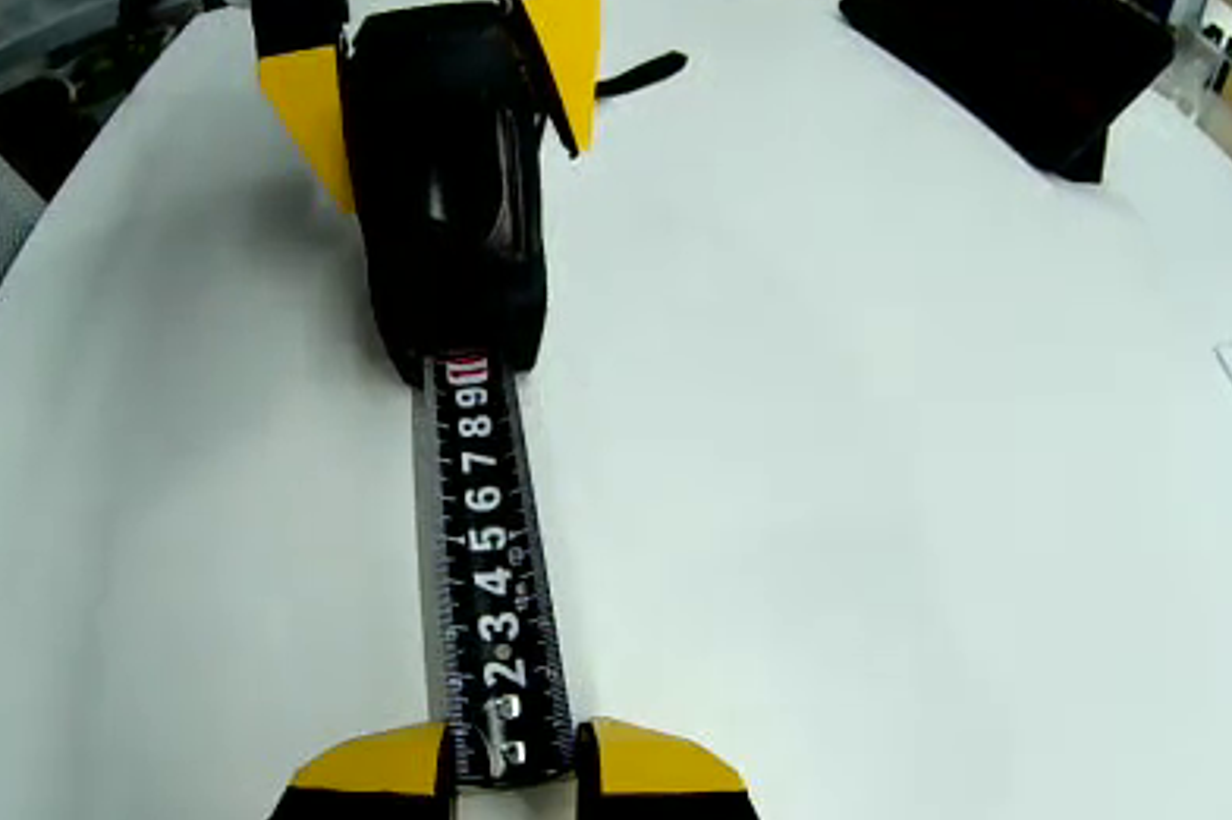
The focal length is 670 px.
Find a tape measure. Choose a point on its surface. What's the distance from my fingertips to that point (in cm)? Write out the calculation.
Where the fingertips would meet: pixel (537, 698), depth ≈ 12.5 cm
Tape measure: pixel (507, 714), depth ≈ 11.5 cm
Ahead = object depth − fingertip depth = 11.5 − 12.5 = -1.0 cm
Right of the fingertips ≈ -0.6 cm
Down from the fingertips ≈ -0.2 cm
Distance = √(ahead² + right² + down²) = √((-1.0)² + (-0.6)² + (-0.2)²) = 1.2 cm
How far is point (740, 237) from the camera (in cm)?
21.4
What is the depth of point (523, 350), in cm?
17.7
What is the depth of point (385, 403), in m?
0.17
